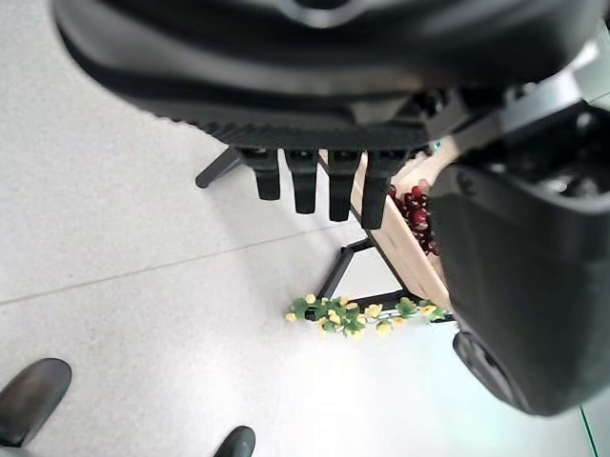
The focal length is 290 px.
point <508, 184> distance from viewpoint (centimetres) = 5.5
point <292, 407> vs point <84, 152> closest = point <84, 152>
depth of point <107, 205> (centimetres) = 50.3
